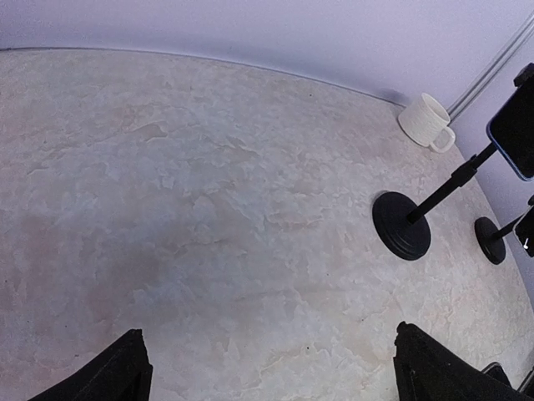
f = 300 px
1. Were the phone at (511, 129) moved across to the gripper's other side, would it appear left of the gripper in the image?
Yes
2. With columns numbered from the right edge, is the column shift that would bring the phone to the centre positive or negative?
Positive
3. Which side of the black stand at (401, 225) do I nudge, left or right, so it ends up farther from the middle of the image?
Left
